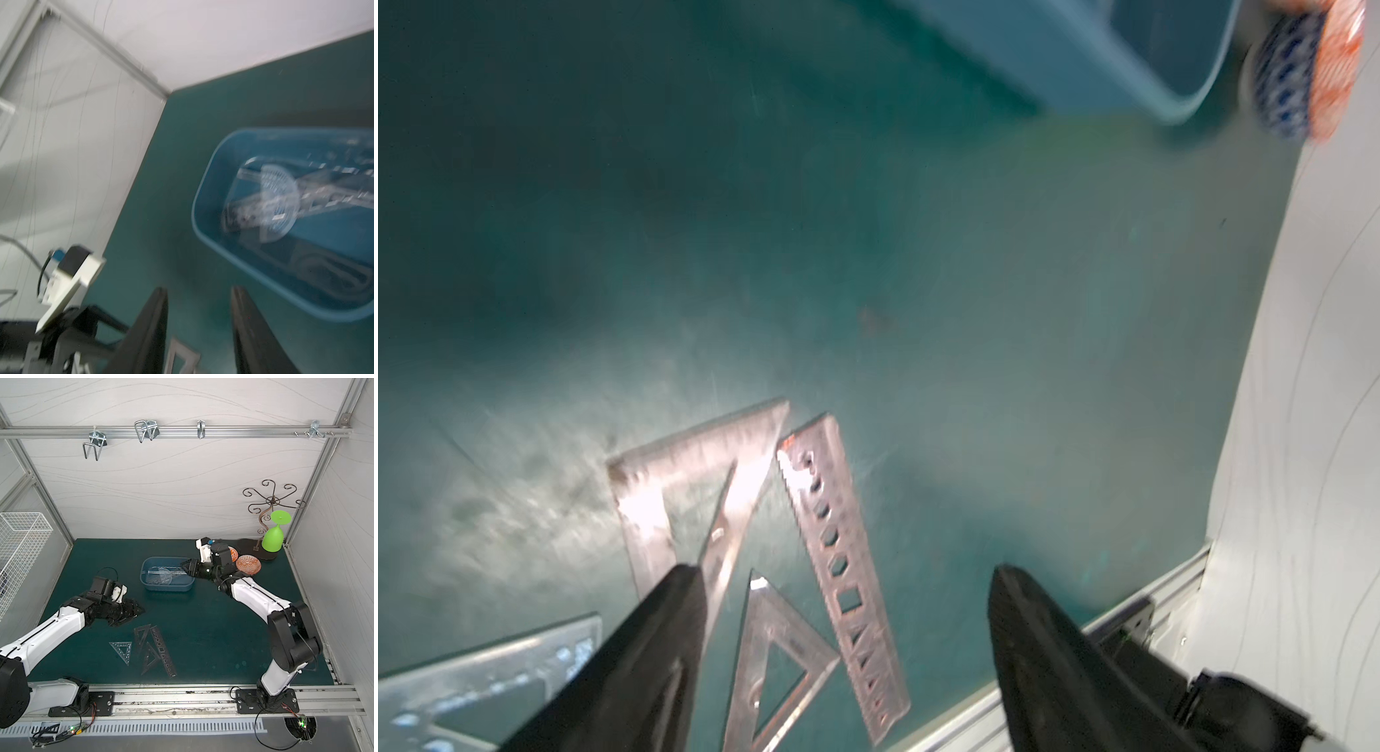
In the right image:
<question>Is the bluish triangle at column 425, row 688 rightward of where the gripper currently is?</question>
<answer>no</answer>
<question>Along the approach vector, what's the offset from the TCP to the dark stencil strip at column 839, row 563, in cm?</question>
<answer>9.0 cm</answer>
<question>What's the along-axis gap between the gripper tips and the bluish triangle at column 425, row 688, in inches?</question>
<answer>0.5 in</answer>
